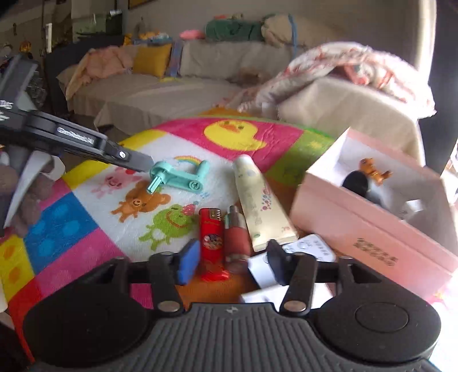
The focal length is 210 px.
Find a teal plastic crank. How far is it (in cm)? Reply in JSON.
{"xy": [163, 173], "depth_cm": 24.2}
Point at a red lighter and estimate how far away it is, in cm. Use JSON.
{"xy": [212, 226], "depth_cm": 19.6}
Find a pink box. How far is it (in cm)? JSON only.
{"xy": [395, 240], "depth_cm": 14.4}
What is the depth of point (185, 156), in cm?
30.5
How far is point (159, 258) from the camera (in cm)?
8.7
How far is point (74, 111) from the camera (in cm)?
133.0
